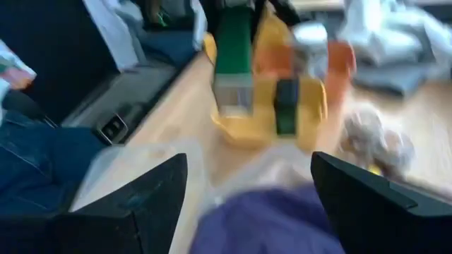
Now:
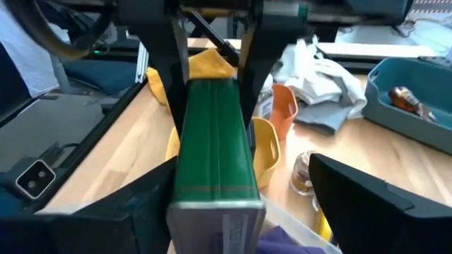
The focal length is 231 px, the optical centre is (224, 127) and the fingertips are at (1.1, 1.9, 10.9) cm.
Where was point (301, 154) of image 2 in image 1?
[352, 115]
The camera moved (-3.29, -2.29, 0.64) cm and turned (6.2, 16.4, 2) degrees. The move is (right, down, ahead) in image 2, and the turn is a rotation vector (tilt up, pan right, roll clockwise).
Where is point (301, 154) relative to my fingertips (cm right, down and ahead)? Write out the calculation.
Match in image 1: (352, 115)
Lens distortion: small
Without the rotation = (352, 115) rotated by (-6.2, -16.4, -2) degrees = (276, 137)
Disparity in x = 276 - 301 = -25 px
Pixels from centre = 276 - 224 = 52 px
Depth = (focal length * move right - pixels from centre * move ahead) / disparity = (231 * (-3.29) - 52 * 0.64) / (-25) = (-759.99 - 33.28) / (-25) = -793.27 / (-25) = 31.7 cm
Right of the camera ≈ 10.7 cm
Down from the camera ≈ 3.8 cm
Offset = (right, down, depth) - fingertips = (10.7, 3.8, 31.7) - (1.1, 1.9, 10.9) = (9.6, 1.9, 20.8) cm
Between the fingers? no
